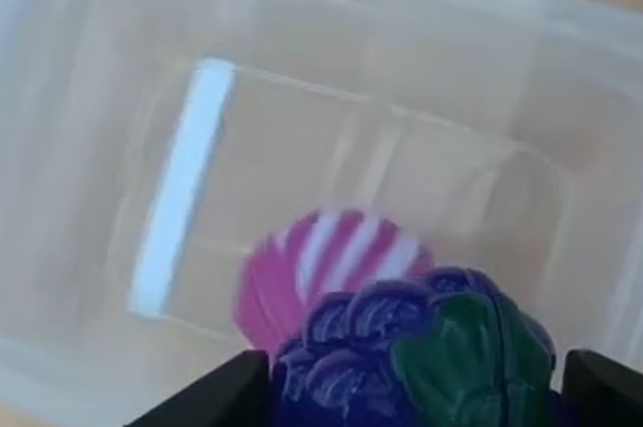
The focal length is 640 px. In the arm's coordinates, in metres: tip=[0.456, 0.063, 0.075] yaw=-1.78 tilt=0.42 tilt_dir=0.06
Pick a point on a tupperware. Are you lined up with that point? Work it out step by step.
Tupperware: at (28, 132)
Where the gripper would land: (424, 384)
Error right in the image ~ -0.130 m
Error up in the image ~ 0.072 m
Image right, in the arm's axes = (cos(yaw), sin(yaw)) = (cos(-1.78), sin(-1.78)) = (-0.208, -0.978)
Image up, in the arm's axes = (-sin(yaw), cos(yaw)) = (0.978, -0.208)
Move = error right * image right + error up * image up = -0.130 * (-0.208, -0.978) + 0.072 * (0.978, -0.208) = (0.097, 0.112) m
Goal = tip + move = (0.456, 0.063) + (0.097, 0.112) = (0.553, 0.175) m
Length of the move = sqrt(0.097**2 + 0.112**2) = 0.148 m
Lined up (within 0.02 m)? 0.148 >= 0.02, so no
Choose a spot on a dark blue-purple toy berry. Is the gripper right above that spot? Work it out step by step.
Dark blue-purple toy berry: at (410, 426)
Where the gripper would land: (424, 384)
Error right in the image ~ -0.001 m
Error up in the image ~ -0.003 m
Image right, in the arm's axes = (cos(yaw), sin(yaw)) = (cos(-1.78), sin(-1.78)) = (-0.208, -0.978)
Image up, in the arm's axes = (-sin(yaw), cos(yaw)) = (0.978, -0.208)
Move = error right * image right + error up * image up = -0.001 * (-0.208, -0.978) + (-0.003) * (0.978, -0.208) = (-0.003, 0.002) m
Goal = tip + move = (0.456, 0.063) + (-0.003, 0.002) = (0.453, 0.065) m
Length of the move = sqrt((-0.003)**2 + 0.002**2) = 0.004 m
Lined up (within 0.02 m)? 0.004 < 0.02, so yes
